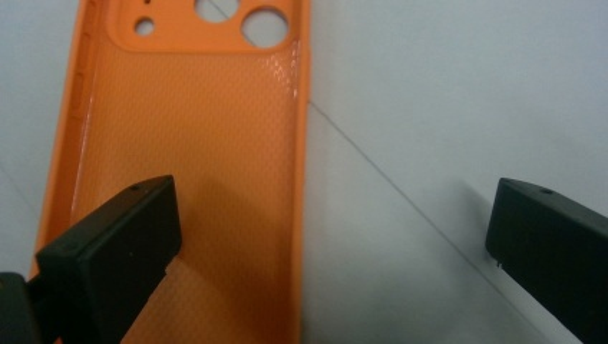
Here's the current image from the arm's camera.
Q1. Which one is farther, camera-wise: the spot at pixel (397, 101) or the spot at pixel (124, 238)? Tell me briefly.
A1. The spot at pixel (397, 101) is the more distant one.

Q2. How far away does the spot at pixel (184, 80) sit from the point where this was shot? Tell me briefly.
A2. It's roughly 108mm from the lens.

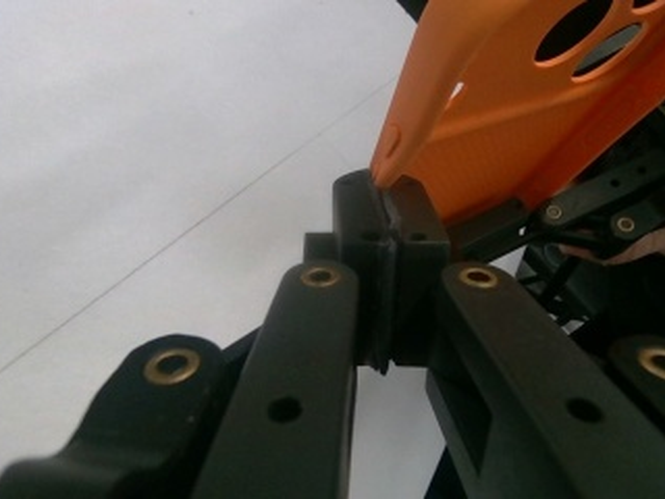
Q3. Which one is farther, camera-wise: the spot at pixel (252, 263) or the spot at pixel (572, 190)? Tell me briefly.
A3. The spot at pixel (252, 263) is the more distant one.

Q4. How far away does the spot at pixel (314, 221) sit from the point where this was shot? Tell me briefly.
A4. It's roughly 301mm from the lens.

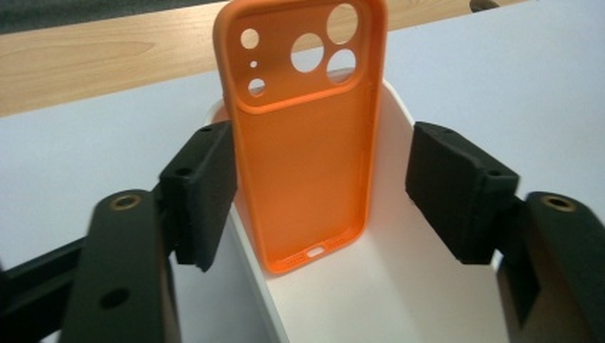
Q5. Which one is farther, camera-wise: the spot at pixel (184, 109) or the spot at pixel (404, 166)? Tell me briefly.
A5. The spot at pixel (184, 109) is the more distant one.

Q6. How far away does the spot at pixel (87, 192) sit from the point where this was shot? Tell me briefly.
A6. It's roughly 197mm from the lens.

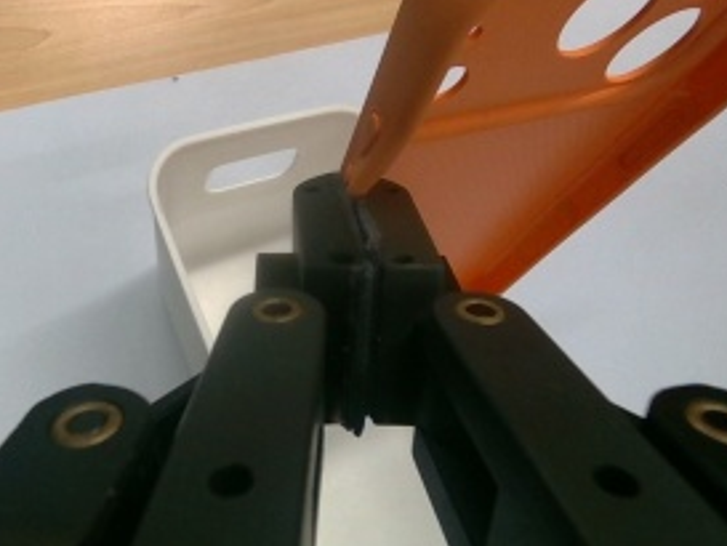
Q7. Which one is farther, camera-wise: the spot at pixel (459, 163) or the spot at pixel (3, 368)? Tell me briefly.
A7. The spot at pixel (3, 368) is the more distant one.

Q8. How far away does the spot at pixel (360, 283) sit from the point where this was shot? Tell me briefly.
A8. It's roughly 89mm from the lens.

